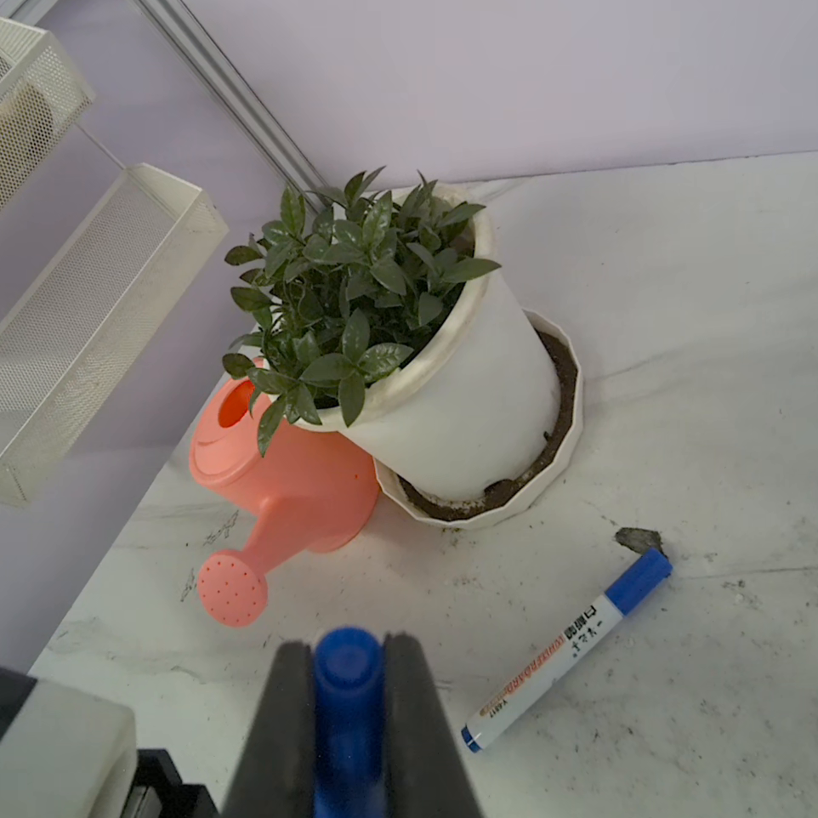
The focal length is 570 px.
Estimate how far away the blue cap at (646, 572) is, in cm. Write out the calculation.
Physical size ≈ 3.4 cm
Endpoints: (614, 604), (664, 556)
Size in the image = √((664 - 614)² + (604 - 556)²) = 69 px
Depth = focal length · physical size / size in the image = 570 · 3.4 / 69 = 28.1 cm
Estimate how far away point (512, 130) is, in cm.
51.3
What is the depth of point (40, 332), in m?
0.596
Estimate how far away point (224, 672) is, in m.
0.448
